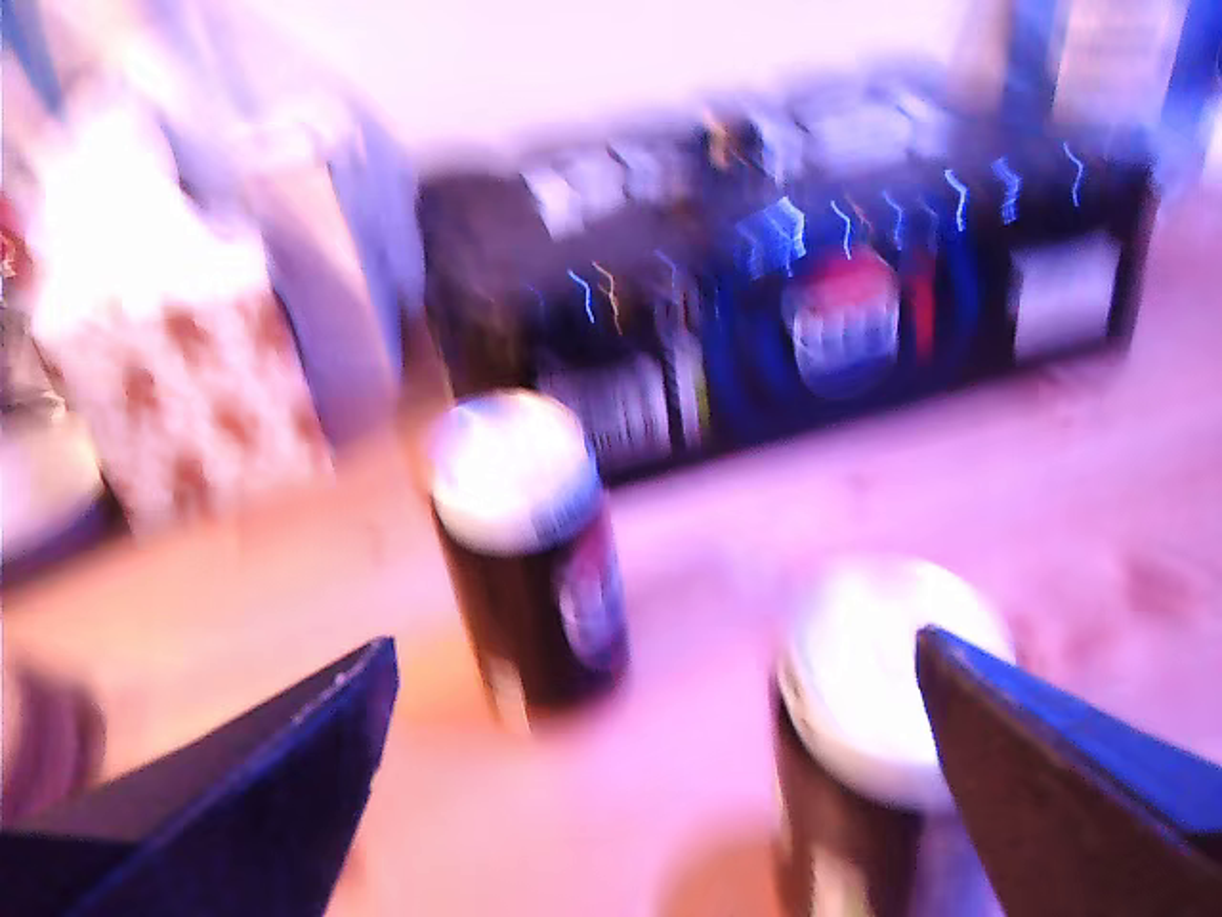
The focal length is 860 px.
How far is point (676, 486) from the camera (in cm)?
46.2
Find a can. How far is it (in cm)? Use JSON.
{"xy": [516, 488], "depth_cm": 29.2}
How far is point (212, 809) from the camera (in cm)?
8.6
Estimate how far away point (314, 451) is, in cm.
50.1
